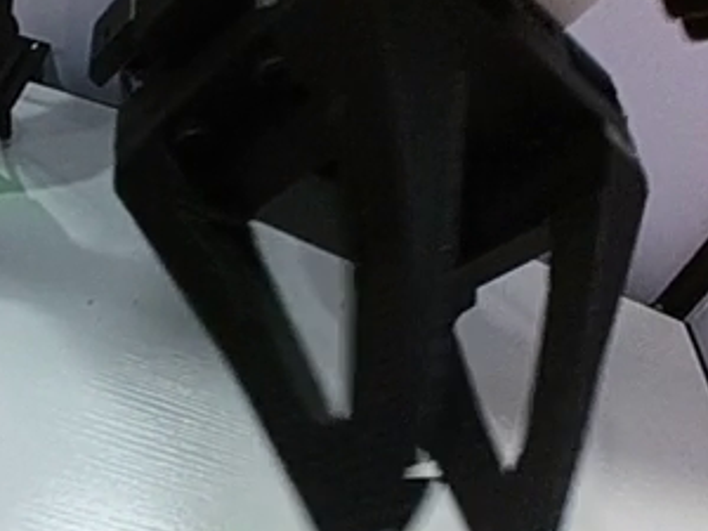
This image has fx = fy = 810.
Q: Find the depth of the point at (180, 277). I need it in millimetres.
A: 132 mm
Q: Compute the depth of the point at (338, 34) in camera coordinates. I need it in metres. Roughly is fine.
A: 0.11 m
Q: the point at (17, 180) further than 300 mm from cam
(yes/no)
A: yes
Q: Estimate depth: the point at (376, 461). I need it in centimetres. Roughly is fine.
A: 11 cm
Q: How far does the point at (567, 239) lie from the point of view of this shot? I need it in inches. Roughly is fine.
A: 6 in
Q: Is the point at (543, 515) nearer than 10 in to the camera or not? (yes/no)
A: yes
